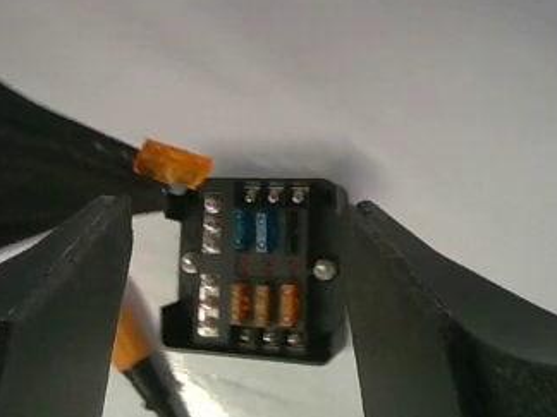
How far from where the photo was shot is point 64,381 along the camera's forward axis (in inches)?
3.86

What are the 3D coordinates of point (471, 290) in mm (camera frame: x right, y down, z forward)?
(26, 11, 95)

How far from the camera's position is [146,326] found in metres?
0.385

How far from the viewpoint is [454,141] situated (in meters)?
0.335

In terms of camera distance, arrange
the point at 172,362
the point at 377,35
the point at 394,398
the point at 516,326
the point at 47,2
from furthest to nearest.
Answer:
the point at 47,2
the point at 172,362
the point at 377,35
the point at 394,398
the point at 516,326

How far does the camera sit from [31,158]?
0.176 metres

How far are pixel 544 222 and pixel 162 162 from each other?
0.208 m

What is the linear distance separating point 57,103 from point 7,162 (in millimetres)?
251

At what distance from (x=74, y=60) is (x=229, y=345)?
200mm

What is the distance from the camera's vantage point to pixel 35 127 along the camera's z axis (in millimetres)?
180

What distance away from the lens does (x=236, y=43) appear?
37.2 centimetres

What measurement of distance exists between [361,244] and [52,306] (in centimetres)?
5.8

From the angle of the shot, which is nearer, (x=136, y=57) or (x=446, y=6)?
(x=446, y=6)

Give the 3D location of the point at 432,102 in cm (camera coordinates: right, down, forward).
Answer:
(7.7, -5.4, 33.8)

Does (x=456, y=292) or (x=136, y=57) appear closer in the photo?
(x=456, y=292)

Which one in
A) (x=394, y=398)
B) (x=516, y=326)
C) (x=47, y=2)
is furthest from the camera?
(x=47, y=2)

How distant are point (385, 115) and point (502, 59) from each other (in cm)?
6.3

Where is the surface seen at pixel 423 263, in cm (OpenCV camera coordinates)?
(2.2, 0.8, 10.6)

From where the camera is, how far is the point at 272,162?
1.194 feet

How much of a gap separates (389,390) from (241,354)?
232 millimetres

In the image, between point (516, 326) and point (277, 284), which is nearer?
point (516, 326)

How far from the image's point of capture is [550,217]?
1.053 feet

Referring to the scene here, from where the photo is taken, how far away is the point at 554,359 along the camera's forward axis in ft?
0.215
